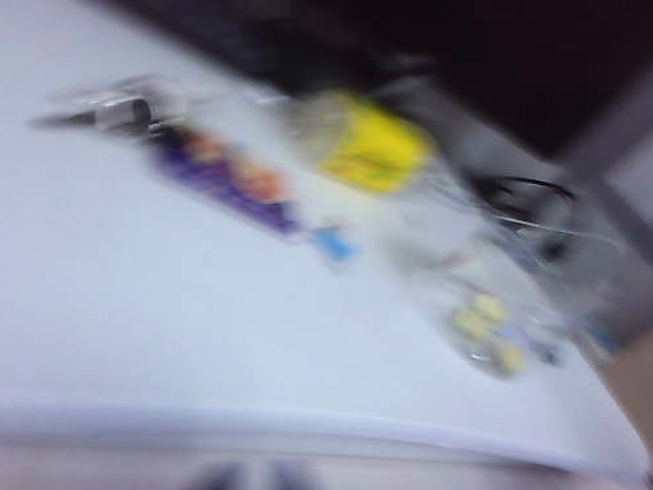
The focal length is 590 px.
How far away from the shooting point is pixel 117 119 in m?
0.323

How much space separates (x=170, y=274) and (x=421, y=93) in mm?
506

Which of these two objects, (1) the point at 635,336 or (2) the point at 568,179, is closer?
(1) the point at 635,336

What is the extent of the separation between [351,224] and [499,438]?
180mm

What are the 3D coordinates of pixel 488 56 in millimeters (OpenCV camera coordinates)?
(157, -184, 580)

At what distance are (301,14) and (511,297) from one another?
0.345 m

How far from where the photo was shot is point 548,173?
870 mm

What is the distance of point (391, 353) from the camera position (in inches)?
14.10

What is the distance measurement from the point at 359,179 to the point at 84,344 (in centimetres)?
31.3

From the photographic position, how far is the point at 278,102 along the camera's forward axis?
19.70 inches

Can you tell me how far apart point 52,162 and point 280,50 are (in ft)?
0.949

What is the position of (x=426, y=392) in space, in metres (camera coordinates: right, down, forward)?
(0.060, 0.088, 0.353)

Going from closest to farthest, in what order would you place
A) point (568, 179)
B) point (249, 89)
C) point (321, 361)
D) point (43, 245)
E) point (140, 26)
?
point (43, 245) < point (321, 361) < point (140, 26) < point (249, 89) < point (568, 179)

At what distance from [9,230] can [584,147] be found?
2.618ft

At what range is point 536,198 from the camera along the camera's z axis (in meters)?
0.858

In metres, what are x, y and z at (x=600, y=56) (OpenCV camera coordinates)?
(0.283, -0.195, 0.619)

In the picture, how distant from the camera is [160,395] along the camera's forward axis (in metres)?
0.226

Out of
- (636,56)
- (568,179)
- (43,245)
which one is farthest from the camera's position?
(568,179)

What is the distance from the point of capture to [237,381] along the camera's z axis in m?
0.258

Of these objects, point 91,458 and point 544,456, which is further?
point 544,456

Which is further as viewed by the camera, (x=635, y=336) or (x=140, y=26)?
(x=635, y=336)

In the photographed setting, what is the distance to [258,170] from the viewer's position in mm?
404

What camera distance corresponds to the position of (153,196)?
308 millimetres
